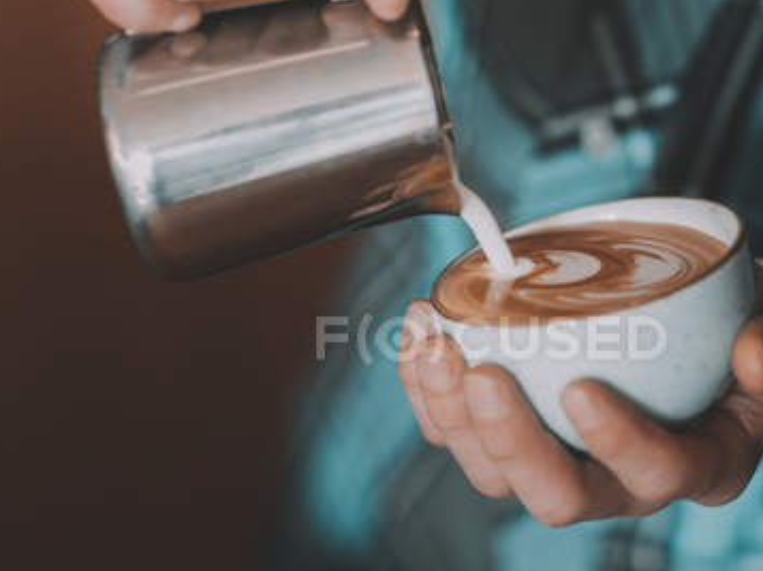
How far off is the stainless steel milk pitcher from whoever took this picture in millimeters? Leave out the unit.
558
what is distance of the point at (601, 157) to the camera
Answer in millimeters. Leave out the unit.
822
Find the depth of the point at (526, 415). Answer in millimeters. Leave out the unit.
558
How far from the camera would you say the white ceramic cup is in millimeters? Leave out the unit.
547
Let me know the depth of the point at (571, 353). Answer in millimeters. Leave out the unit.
549
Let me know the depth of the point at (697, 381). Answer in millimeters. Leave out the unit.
564
